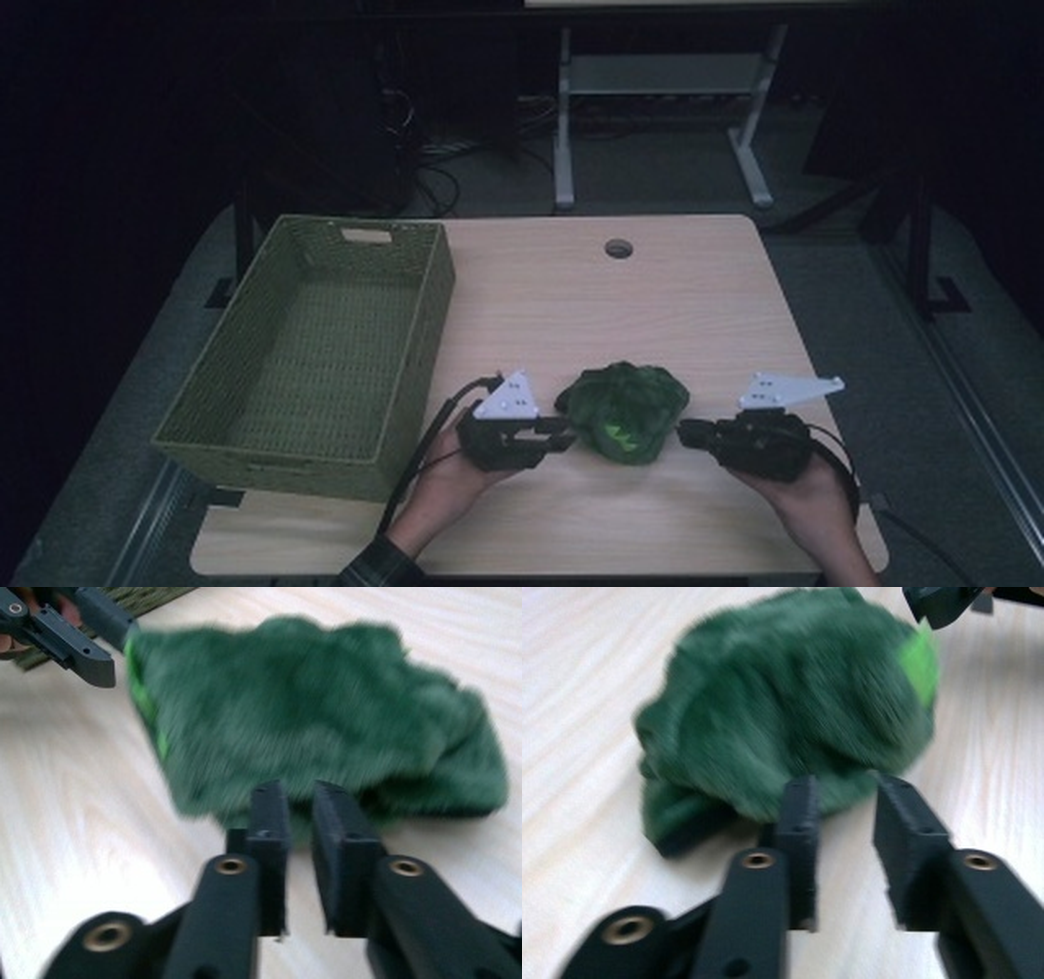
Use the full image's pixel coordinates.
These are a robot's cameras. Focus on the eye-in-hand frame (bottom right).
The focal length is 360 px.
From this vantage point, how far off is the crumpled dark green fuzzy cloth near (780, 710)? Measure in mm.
Roughly 154 mm from the viewpoint.
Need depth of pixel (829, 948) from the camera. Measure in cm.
Around 14.8 cm.
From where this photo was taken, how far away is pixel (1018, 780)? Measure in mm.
I'd say 202 mm.
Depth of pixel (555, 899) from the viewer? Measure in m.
The depth is 0.164 m.
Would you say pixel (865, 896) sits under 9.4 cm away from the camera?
No.
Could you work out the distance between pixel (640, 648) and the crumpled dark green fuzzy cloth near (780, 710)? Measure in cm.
approx 19.0 cm
